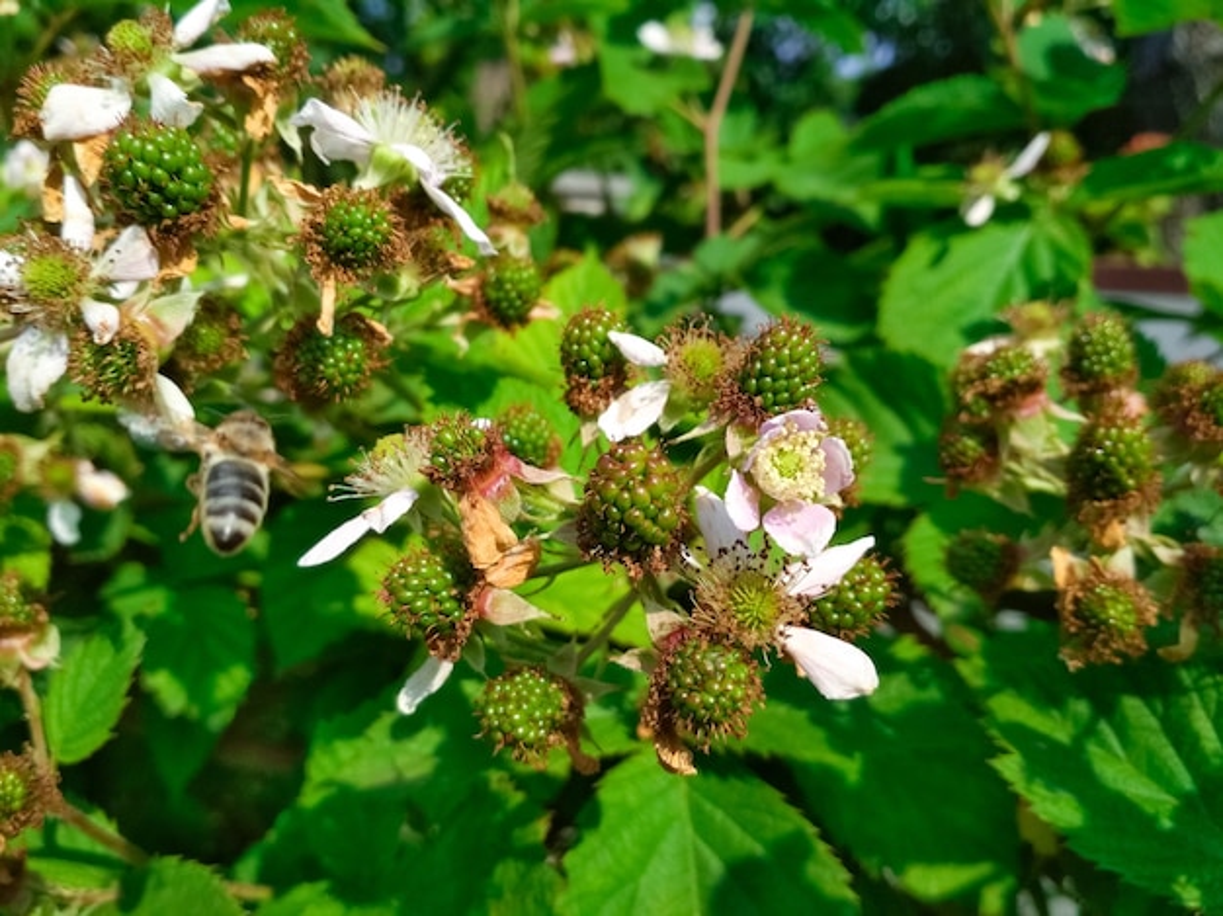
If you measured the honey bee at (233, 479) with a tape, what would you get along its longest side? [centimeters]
Estimated 1.4 cm.
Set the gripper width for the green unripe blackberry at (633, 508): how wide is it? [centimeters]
Approximately 1.0 cm.
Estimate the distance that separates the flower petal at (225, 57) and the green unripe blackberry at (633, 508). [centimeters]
Roughly 5.5 cm in a straight line.
